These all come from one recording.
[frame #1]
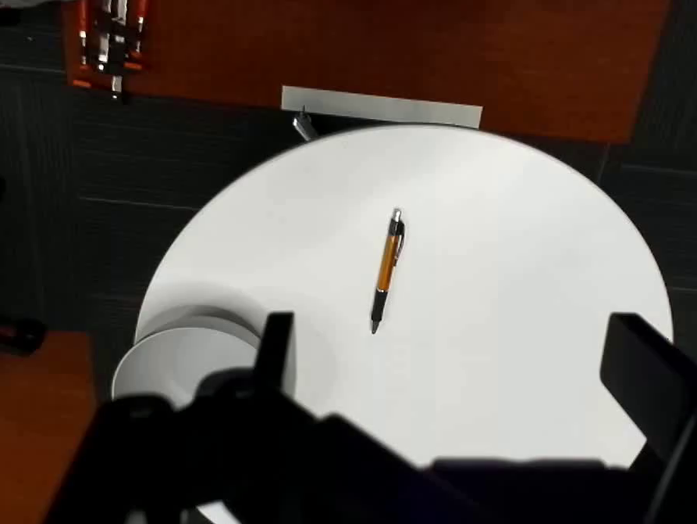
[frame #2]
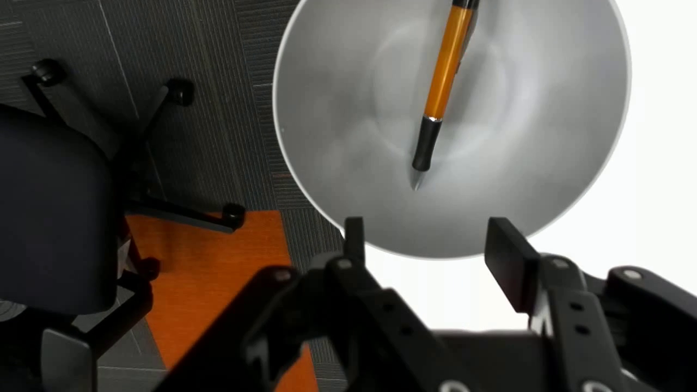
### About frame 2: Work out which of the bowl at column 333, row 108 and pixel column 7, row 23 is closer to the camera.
the bowl at column 333, row 108

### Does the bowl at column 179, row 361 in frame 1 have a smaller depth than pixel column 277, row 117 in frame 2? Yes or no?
no

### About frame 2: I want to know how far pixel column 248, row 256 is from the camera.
49.6 in

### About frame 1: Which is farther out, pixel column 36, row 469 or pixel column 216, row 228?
pixel column 36, row 469

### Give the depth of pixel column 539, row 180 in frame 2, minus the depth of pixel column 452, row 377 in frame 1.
-16.4 in

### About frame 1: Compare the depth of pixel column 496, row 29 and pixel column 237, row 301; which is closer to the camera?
pixel column 237, row 301

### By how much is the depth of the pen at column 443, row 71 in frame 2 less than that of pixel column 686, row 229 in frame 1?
45.5 in

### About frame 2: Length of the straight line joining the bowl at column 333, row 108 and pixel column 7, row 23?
50.9 in

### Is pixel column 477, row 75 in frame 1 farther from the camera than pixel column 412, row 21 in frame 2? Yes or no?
yes

